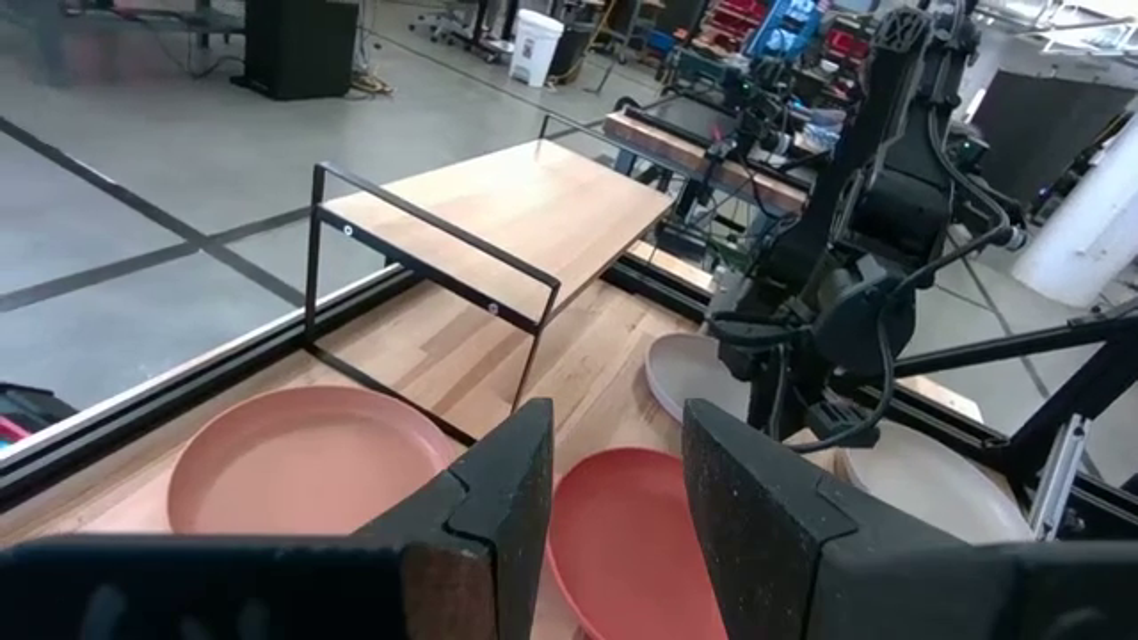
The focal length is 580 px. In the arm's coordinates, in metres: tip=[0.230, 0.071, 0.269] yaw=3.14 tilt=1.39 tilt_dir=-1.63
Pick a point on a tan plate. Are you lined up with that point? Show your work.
Tan plate: pixel (306, 461)
Where the gripper would land if lowered straight down: below the picture
Offset right in the picture ≈ -0.129 m
Offset up in the picture ≈ 0.226 m
Picture right, in the arm's axes = (cos(yaw), sin(yaw)) = (cos(3.14), sin(3.14)) = (-1.000, 0.002)
Picture up, in the arm's axes = (-sin(yaw), cos(yaw)) = (-0.002, -1.000)
Move = offset right · picture right + offset up · picture up = -0.129 · (-1.000, 0.002) + 0.226 · (-0.002, -1.000) = (0.129, -0.226) m
New position = tip + move = (0.230, 0.071) + (0.129, -0.226) = (0.359, -0.155) m
Length of the move = √(0.129² + (-0.226)²) = 0.260 m
Lined up (within 0.02 m)? 0.260 ≥ 0.02, so no
